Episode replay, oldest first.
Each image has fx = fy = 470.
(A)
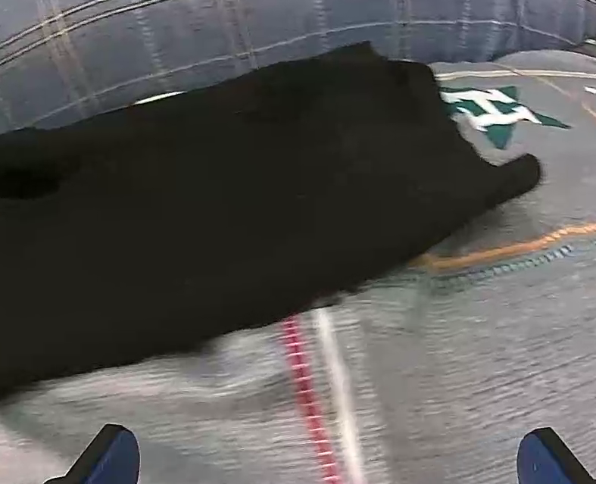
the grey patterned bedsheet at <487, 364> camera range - 15.6 cm
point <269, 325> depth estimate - 17.4 cm
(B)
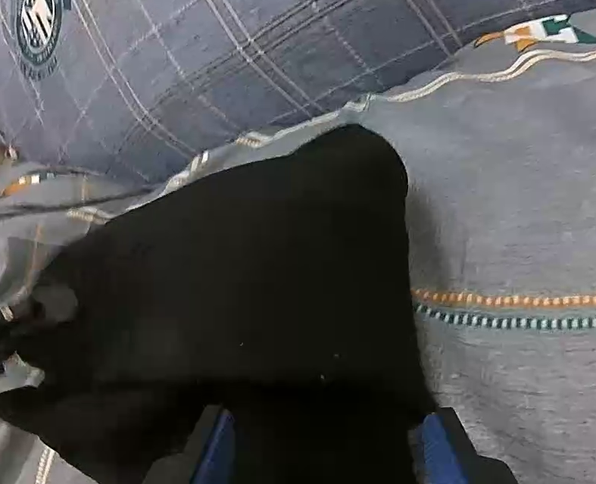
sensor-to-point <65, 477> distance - 28.0 cm
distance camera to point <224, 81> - 45.5 cm
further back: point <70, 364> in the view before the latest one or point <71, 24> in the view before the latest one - Point <71, 24> in the view before the latest one
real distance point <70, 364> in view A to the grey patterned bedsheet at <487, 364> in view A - 15.9 cm
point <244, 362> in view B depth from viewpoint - 15.3 cm
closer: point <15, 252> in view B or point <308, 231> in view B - Point <308, 231> in view B
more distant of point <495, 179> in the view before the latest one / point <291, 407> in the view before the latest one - Point <495, 179> in the view before the latest one
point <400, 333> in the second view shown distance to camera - 17.3 cm
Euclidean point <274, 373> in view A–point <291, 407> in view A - 1.5 cm
